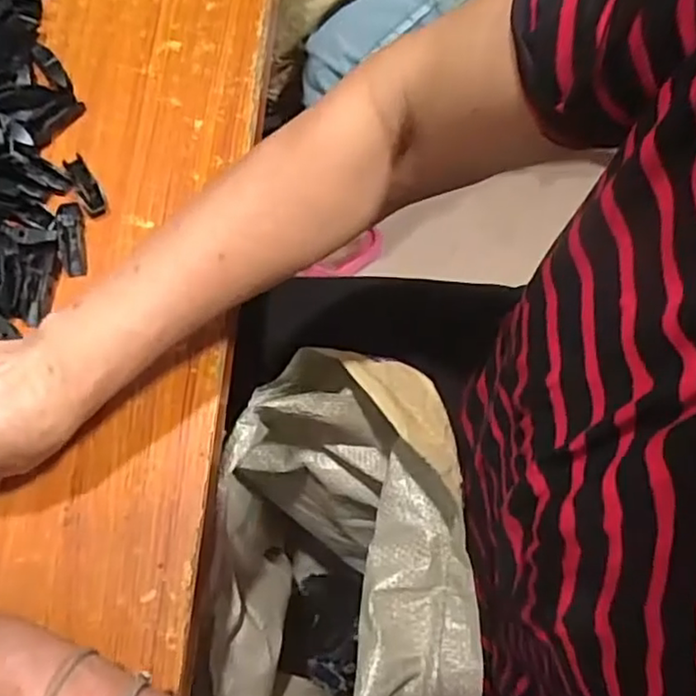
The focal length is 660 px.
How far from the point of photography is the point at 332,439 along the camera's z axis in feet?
1.939

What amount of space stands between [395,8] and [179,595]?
2.037 ft

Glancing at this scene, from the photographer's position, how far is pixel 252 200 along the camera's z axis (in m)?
0.349

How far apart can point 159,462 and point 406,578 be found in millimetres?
209

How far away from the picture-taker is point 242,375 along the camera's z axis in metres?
0.620

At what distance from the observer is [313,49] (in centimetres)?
74.3

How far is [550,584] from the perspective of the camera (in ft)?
1.094

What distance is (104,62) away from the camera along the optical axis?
1.712 feet

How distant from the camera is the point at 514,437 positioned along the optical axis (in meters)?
0.356

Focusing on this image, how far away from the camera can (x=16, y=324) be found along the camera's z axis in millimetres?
449

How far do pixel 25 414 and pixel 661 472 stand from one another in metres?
0.307

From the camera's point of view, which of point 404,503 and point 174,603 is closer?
point 174,603

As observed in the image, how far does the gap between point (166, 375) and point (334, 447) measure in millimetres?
187

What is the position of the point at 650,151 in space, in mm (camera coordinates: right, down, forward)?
(114, -74, 251)

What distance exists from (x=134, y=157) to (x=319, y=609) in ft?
2.089

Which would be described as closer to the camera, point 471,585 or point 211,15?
point 471,585

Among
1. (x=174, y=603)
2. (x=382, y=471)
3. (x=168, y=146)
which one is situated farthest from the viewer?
(x=382, y=471)

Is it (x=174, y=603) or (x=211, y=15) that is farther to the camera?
(x=211, y=15)

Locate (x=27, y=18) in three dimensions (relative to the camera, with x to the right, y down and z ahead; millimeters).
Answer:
(-244, -250, 511)

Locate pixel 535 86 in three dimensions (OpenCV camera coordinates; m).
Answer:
(0.077, -0.107, 0.274)

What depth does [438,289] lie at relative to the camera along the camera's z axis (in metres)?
0.596

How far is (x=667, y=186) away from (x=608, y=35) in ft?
0.194

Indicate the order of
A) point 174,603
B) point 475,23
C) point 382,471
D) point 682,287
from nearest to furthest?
1. point 682,287
2. point 475,23
3. point 174,603
4. point 382,471
